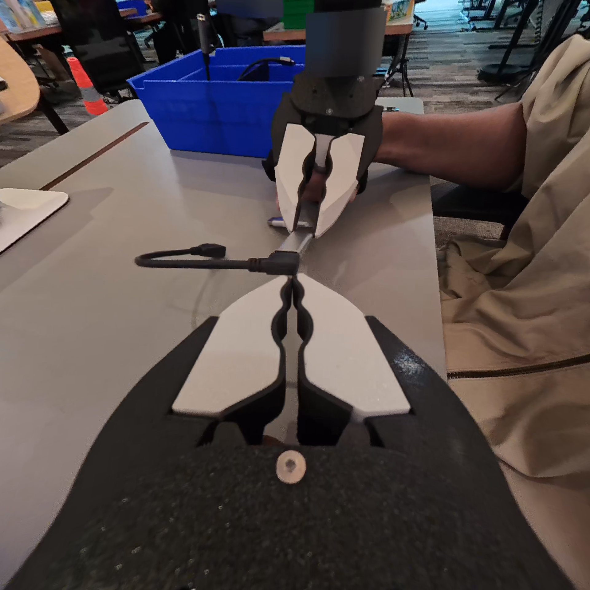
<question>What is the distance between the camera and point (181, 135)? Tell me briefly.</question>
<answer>The camera is separated from point (181, 135) by 42.9 cm.</answer>
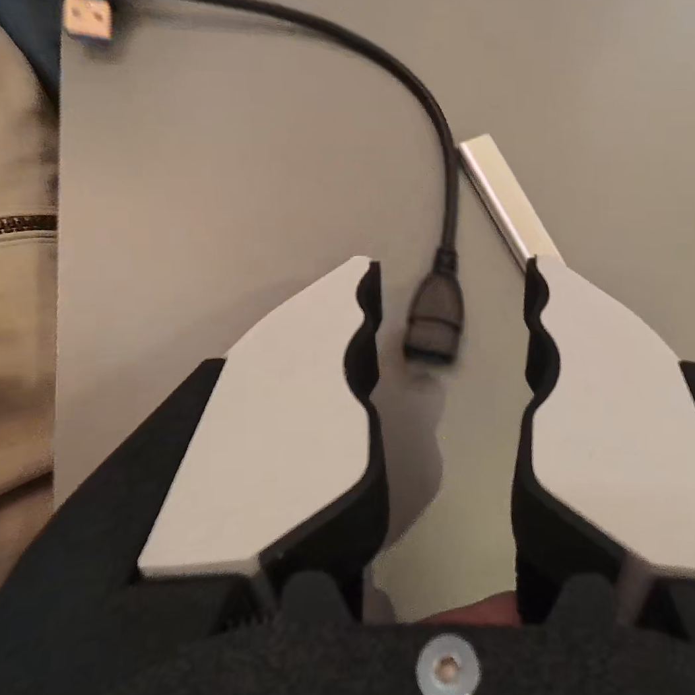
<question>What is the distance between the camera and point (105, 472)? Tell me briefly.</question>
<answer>The camera is separated from point (105, 472) by 8.2 cm.</answer>
